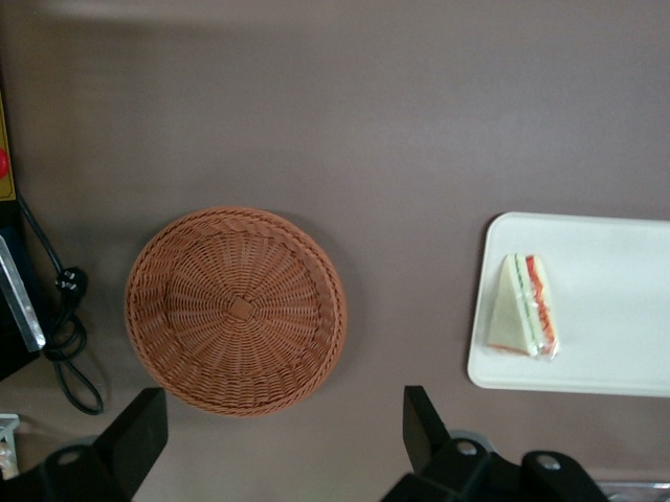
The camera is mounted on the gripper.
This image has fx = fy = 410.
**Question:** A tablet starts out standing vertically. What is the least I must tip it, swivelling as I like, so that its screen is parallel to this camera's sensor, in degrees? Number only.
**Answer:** 78

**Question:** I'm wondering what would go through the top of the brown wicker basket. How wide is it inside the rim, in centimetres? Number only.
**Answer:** 27.4

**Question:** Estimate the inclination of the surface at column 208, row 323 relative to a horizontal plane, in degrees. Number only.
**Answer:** 1

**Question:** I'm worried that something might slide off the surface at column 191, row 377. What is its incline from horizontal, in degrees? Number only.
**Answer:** 53

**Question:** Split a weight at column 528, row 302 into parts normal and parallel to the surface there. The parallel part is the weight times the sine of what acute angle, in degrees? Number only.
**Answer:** 48

